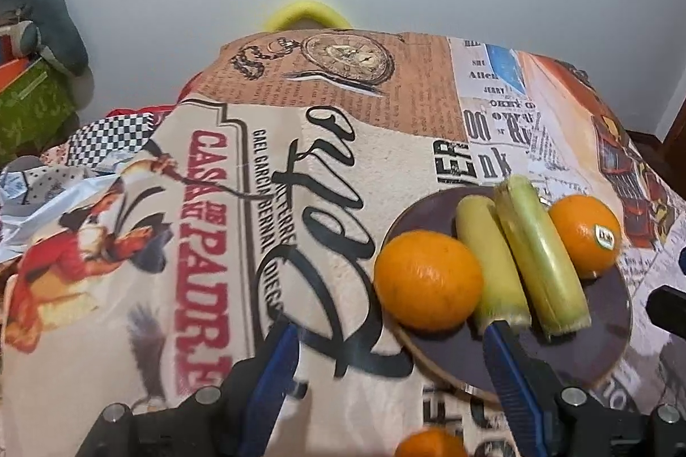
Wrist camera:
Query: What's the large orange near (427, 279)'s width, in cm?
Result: about 6 centimetres
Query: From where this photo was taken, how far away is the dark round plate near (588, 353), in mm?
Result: about 202 millimetres
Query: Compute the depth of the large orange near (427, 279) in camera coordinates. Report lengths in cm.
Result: about 18 centimetres
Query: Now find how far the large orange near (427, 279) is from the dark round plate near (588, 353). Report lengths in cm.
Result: about 13 centimetres
